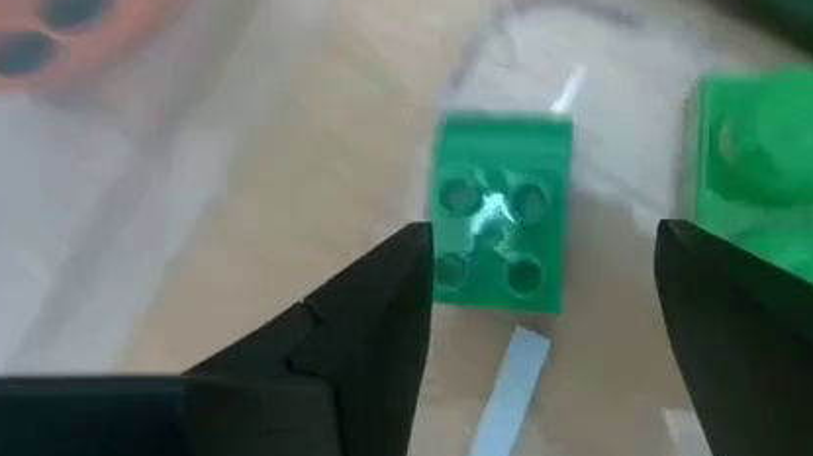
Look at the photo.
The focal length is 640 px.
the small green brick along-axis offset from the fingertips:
28 mm.
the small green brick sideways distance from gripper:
Left: 5 mm.
